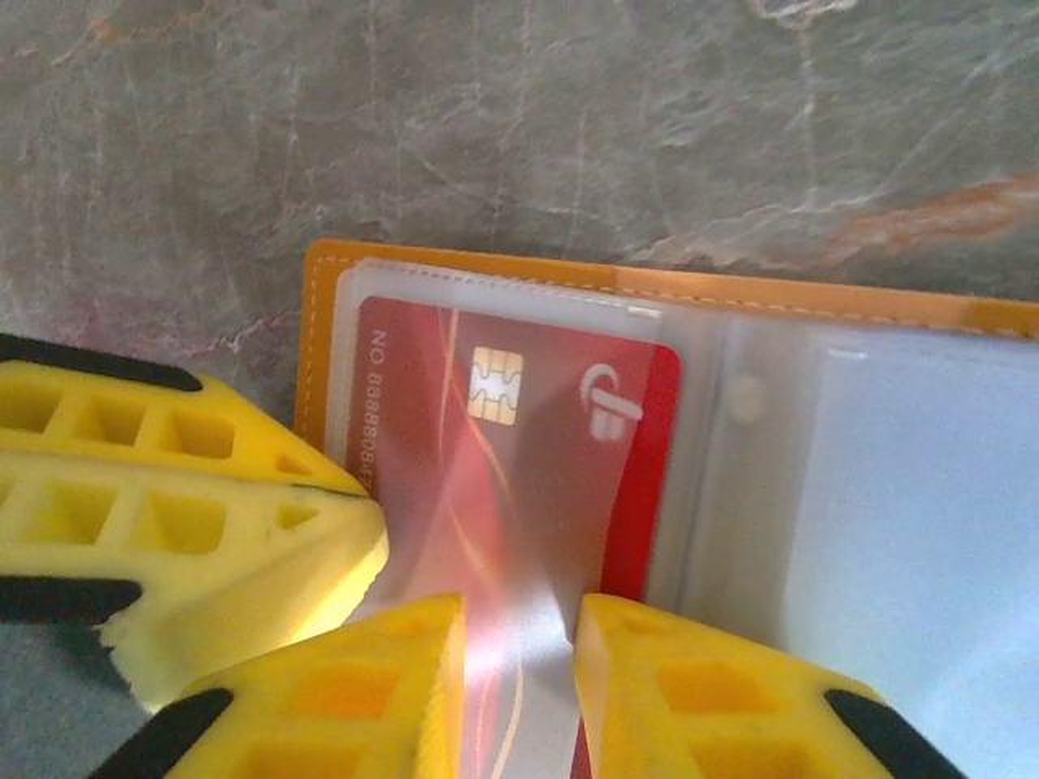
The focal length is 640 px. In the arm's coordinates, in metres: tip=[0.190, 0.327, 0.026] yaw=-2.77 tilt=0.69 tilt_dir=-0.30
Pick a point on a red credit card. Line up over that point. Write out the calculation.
Red credit card: at (507, 438)
Where the gripper would land: (533, 620)
Offset right in the picture: about -0.004 m
Offset up in the picture: about 0.026 m
Picture right, in the arm's axes = (cos(yaw), sin(yaw)) = (cos(-2.77), sin(-2.77)) = (-0.932, -0.363)
Picture up, in the arm's axes = (-sin(yaw), cos(yaw)) = (0.363, -0.932)
Move = offset right * picture right + offset up * picture up = -0.004 * (-0.932, -0.363) + 0.026 * (0.363, -0.932) = (0.013, -0.023) m
Target = tip + move = (0.190, 0.327) + (0.013, -0.023) = (0.203, 0.304) m
Distance to move = sqrt(0.013^2 + (-0.023)^2) = 0.026 m
Lined up before moving (within 0.02 m)? 0.026 >= 0.02, so no
